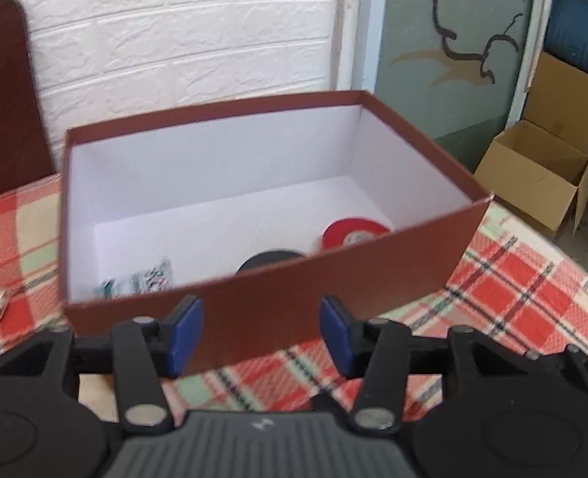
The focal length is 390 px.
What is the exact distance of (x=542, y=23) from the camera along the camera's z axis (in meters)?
0.99

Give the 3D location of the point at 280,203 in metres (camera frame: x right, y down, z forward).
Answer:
(-0.013, -0.036, 0.386)

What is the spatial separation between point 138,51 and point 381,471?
19.81 inches

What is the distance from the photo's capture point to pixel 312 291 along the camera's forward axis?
0.22 m

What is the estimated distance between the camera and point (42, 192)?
1.188 feet

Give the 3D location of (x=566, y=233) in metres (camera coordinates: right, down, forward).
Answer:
(0.991, 0.000, 1.151)

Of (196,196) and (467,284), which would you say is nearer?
(467,284)

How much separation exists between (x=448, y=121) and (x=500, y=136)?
26.1 centimetres

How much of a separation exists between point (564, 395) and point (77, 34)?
505mm

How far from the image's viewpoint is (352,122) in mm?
380

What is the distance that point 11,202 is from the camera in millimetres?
344

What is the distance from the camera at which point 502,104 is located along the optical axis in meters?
1.15

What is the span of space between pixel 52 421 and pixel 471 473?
0.07m

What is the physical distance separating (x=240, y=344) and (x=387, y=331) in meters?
0.15

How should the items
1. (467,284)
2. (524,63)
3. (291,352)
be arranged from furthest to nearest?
(524,63) → (467,284) → (291,352)

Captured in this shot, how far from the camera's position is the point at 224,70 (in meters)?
0.52

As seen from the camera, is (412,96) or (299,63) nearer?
(299,63)

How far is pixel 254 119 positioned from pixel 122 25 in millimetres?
235

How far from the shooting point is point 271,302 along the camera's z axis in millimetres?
211

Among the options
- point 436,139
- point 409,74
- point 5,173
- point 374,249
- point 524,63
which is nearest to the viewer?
point 374,249

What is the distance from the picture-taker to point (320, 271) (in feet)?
0.68

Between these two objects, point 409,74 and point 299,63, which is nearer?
point 299,63

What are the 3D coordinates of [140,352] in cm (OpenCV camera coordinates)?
(-3.5, 2.7, 8.2)
